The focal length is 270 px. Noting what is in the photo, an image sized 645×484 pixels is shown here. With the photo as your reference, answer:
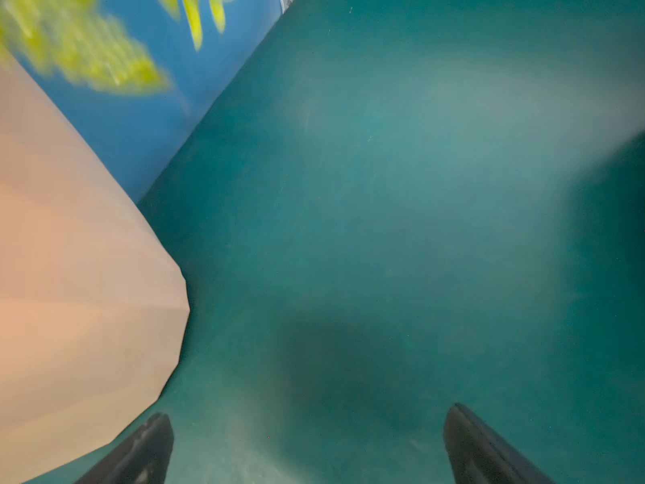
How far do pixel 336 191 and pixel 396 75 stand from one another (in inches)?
5.77

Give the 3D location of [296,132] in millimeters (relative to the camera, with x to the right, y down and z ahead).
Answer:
(-26, -97, 266)

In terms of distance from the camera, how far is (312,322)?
184 mm

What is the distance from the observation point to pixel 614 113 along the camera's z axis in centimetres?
24.8

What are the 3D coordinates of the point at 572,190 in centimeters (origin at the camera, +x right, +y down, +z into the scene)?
(18.4, -3.5, 21.8)

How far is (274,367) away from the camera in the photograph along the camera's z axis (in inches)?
6.79

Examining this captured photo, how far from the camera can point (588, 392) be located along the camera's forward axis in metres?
0.158

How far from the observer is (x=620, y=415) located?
15.3cm

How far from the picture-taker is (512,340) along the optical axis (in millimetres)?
172

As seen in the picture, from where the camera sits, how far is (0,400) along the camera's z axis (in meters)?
0.086

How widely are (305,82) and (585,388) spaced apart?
1.054 feet

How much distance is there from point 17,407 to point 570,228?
1.049 feet

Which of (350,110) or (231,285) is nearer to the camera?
(231,285)

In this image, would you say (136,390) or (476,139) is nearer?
(136,390)

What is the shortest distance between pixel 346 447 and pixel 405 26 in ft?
1.268

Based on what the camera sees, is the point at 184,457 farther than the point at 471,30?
No

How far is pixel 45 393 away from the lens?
102mm
